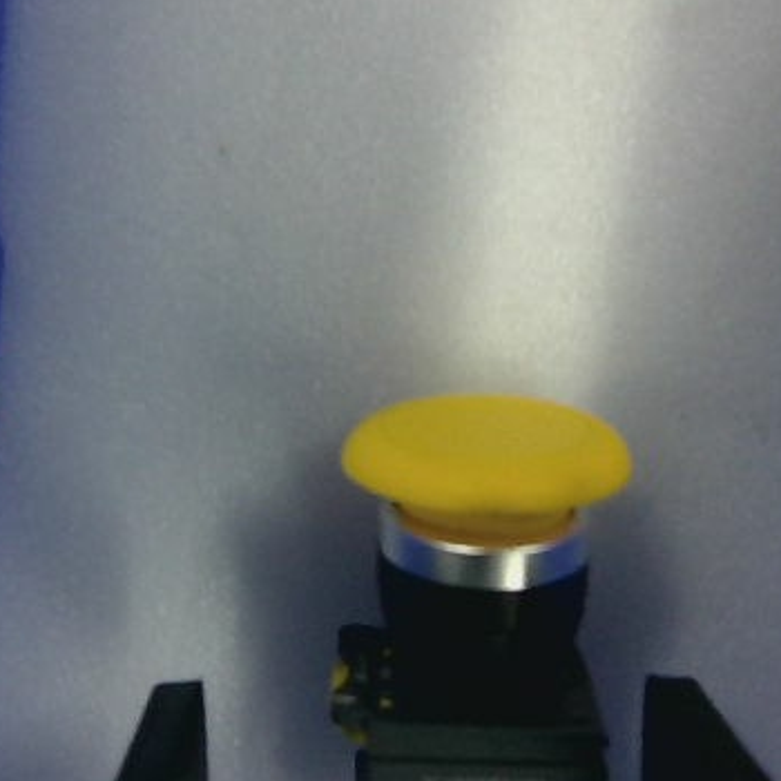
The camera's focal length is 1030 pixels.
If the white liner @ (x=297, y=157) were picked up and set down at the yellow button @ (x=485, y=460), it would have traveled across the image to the right.
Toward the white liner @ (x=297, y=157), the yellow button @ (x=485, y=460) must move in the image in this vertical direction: up.
